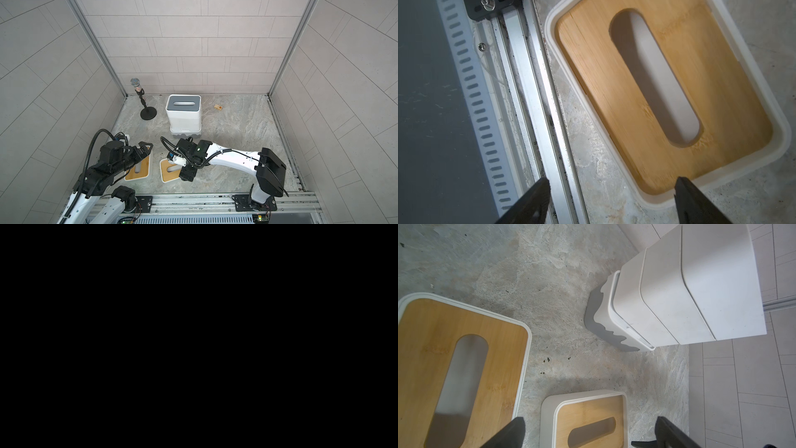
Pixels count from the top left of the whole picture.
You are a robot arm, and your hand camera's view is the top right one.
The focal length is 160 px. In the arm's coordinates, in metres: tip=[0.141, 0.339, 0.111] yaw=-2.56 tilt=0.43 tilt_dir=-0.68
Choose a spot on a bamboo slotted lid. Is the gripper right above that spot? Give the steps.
Bamboo slotted lid: pixel (719, 90)
Going straight down, the gripper lands at: (622, 145)
Gap right in the picture ~ 0.089 m
Gap up in the picture ~ 0.052 m
Picture right, in the arm's axes = (cos(yaw), sin(yaw)) = (cos(-2.56), sin(-2.56)) = (-0.836, -0.549)
Picture up, in the arm's axes = (-sin(yaw), cos(yaw)) = (0.549, -0.836)
Move = gap right * picture right + gap up * picture up = 0.089 * (-0.836, -0.549) + 0.052 * (0.549, -0.836) = (-0.046, -0.092) m
New position = tip + move = (0.141, 0.339) + (-0.046, -0.092) = (0.095, 0.247) m
Distance to move = sqrt((-0.046)**2 + (-0.092)**2) = 0.103 m
Lined up (within 0.02 m)? 0.103 >= 0.02, so no
